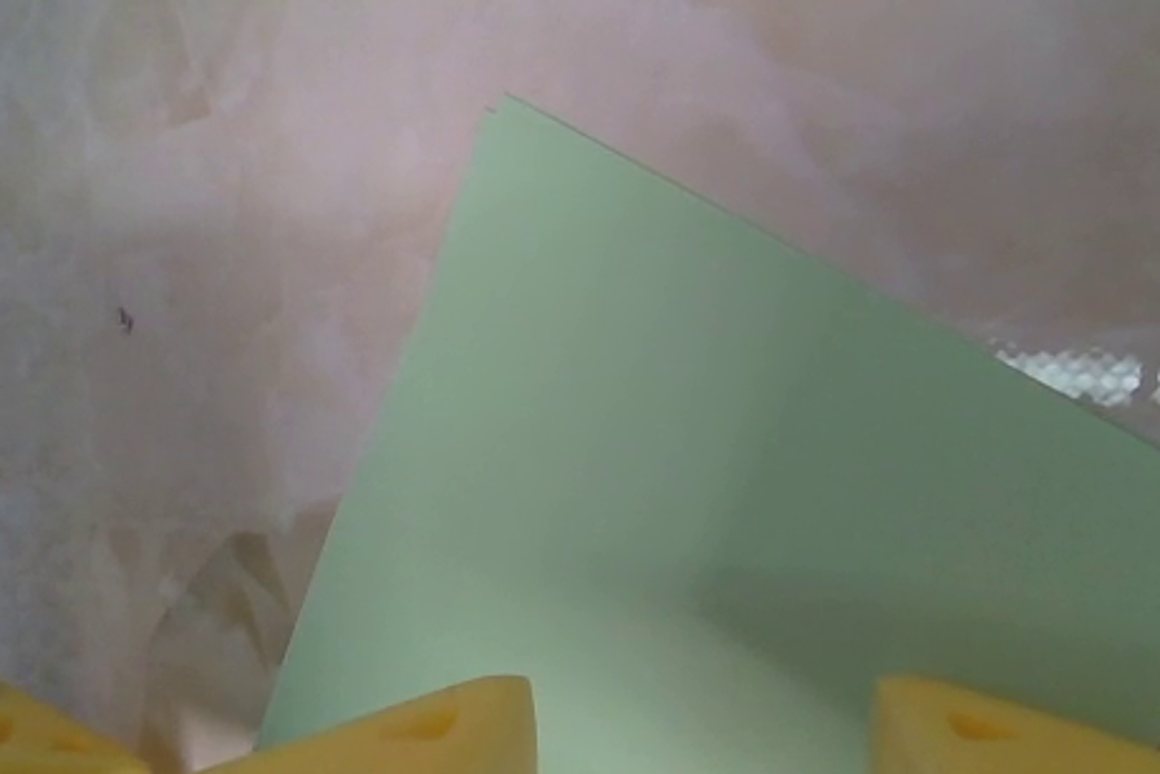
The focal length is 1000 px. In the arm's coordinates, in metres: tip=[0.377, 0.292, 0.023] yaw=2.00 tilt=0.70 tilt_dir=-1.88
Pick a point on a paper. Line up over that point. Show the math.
Paper: at (725, 490)
Going straight down, the gripper lands at: (772, 681)
Gap right in the image ≈ -0.005 m
Gap up in the image ≈ 0.020 m
Image right, in the arm's axes = (cos(yaw), sin(yaw)) = (cos(2.00), sin(2.00)) = (-0.416, 0.909)
Image up, in the arm's axes = (-sin(yaw), cos(yaw)) = (-0.909, -0.416)
Move = gap right × image right + gap up × image up = -0.005 × (-0.416, 0.909) + 0.020 × (-0.909, -0.416) = (-0.016, -0.013) m
New position = tip + move = (0.377, 0.292) + (-0.016, -0.013) = (0.361, 0.279) m
Distance to move = √((-0.016)² + (-0.013)²) = 0.021 m
Lined up before moving (within 0.02 m)? 0.021 ≥ 0.02, so no
